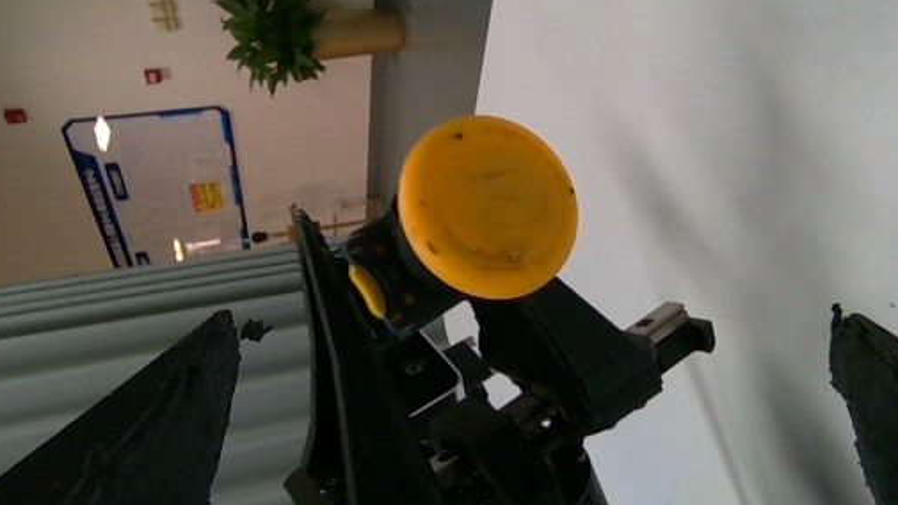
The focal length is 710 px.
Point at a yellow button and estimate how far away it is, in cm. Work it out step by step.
Location: (488, 200)
Opposite edges: (421, 140), (555, 275)
Apparent size = √((555 − 421)² + (275 − 140)²) = 190 px
Physical size ≈ 3.8 cm
Depth = focal length × physical size ÷ apparent size = 710 × 3.8 ÷ 190 = 14.2 cm
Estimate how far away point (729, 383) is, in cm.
31.7
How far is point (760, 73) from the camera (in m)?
0.272
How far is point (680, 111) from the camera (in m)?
0.326
